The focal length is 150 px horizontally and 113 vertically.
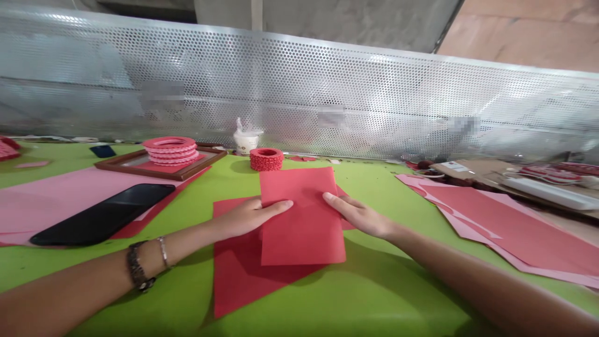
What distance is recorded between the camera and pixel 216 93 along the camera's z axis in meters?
0.560

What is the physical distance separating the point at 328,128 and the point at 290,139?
185 millimetres

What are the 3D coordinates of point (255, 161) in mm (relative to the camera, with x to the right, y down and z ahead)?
(-124, -28, 465)

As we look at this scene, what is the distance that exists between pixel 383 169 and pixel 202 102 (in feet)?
2.687

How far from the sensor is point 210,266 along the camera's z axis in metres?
0.182

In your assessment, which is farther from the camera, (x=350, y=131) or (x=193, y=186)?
(x=350, y=131)

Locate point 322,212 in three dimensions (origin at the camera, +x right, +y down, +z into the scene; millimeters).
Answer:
(37, 79, 199)

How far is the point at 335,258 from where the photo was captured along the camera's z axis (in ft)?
0.569

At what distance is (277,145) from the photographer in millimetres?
731

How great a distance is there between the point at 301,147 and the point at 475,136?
866 mm

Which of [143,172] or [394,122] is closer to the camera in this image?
[143,172]

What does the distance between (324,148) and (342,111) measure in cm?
22.5

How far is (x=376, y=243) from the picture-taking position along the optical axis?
0.235 m

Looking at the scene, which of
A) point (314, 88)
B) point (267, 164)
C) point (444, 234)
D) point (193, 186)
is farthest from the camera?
point (314, 88)

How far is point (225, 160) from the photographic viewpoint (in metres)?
0.521

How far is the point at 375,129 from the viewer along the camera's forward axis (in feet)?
2.231

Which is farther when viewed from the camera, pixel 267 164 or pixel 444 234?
pixel 267 164

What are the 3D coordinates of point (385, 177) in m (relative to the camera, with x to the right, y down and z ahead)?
(0.322, 0.046, 0.524)

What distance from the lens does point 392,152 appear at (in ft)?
2.495

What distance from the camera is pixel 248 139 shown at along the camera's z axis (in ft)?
1.906

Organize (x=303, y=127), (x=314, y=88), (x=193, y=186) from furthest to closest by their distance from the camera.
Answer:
1. (x=303, y=127)
2. (x=314, y=88)
3. (x=193, y=186)

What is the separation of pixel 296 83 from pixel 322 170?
521 mm

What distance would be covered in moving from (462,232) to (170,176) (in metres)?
0.658
